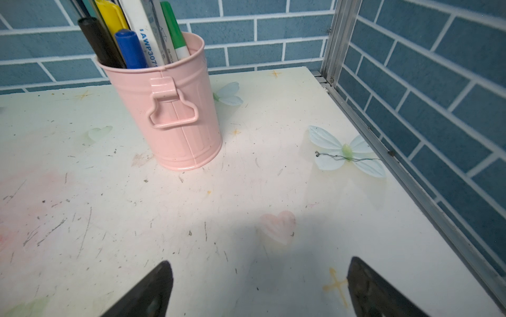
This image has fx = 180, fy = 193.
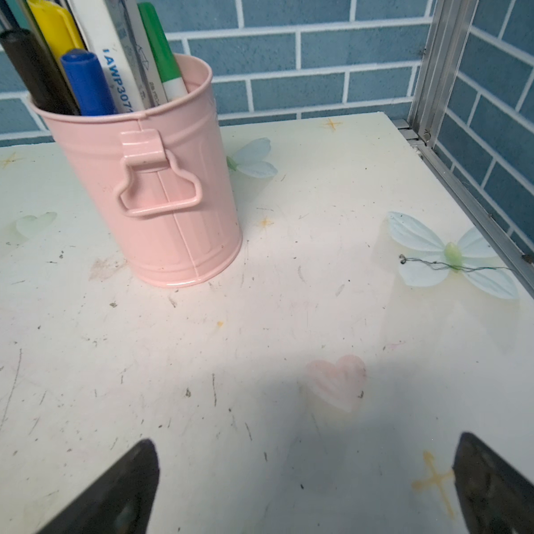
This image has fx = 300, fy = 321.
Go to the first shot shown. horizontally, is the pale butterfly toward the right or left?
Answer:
right
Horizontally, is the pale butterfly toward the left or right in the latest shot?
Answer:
right
